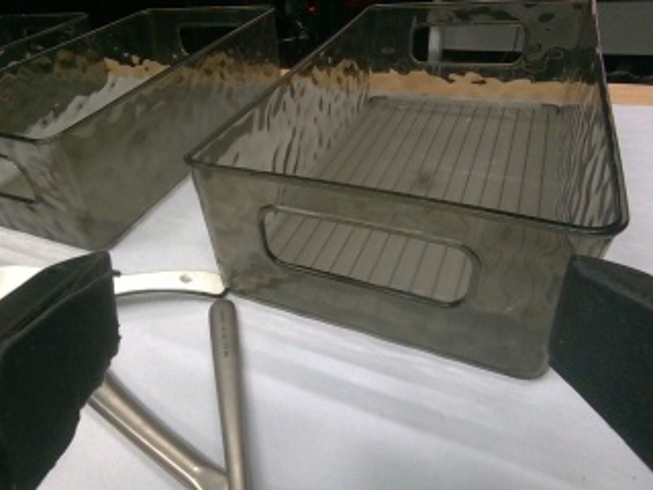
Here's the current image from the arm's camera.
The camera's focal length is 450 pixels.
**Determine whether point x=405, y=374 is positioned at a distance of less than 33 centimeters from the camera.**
Yes.

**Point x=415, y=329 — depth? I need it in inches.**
7

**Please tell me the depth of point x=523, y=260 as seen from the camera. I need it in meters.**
0.15

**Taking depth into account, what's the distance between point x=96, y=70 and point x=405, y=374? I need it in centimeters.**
39

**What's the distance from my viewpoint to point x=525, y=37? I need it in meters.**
0.34

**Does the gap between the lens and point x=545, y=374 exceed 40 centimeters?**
No.

